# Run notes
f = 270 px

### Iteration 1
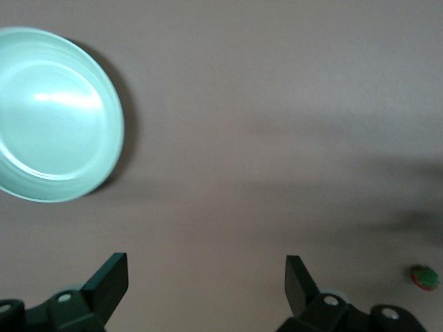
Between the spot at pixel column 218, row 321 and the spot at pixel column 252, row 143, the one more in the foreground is the spot at pixel column 252, row 143.
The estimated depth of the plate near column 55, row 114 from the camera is 0.328 metres.
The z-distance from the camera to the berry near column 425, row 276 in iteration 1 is 0.367 metres.

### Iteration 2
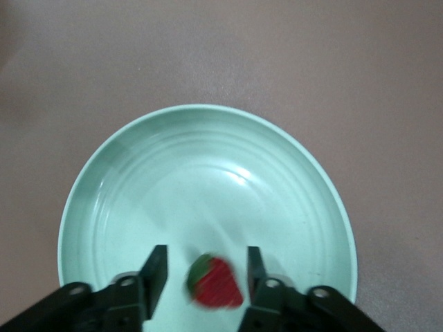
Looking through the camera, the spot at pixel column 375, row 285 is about 0.170 metres away.
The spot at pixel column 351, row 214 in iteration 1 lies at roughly 0.368 metres from the camera.

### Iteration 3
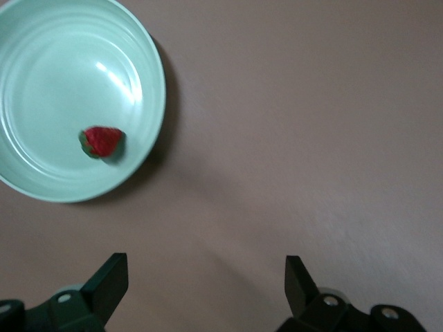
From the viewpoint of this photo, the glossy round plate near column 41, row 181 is 0.262 metres away.
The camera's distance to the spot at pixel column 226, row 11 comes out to 0.258 metres.

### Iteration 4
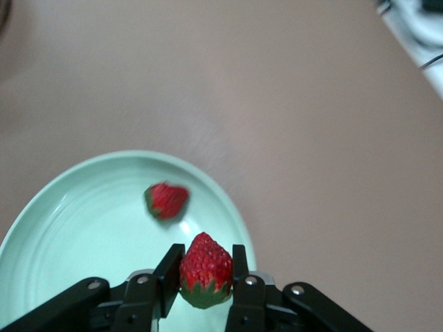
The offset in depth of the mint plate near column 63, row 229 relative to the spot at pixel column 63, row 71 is -0.055 metres.
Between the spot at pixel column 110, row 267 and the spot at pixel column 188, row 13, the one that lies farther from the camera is the spot at pixel column 188, row 13.
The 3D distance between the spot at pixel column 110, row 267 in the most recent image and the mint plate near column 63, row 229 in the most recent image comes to 0.053 metres.
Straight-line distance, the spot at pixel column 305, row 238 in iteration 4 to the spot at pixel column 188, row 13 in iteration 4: 0.264 metres.
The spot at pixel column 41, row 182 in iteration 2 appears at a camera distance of 0.230 metres.
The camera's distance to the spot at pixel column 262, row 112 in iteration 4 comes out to 0.256 metres.
